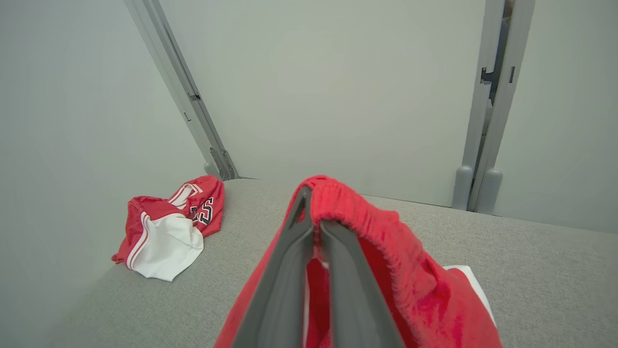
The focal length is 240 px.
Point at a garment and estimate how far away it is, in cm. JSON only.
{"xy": [170, 224], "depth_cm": 41.9}
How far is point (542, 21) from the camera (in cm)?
42.5
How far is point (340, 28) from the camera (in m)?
0.600
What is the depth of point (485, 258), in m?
0.300
